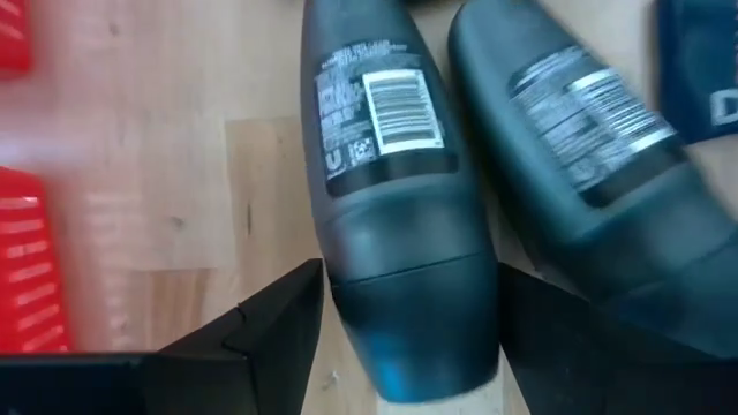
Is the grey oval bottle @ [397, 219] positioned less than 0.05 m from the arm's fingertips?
yep

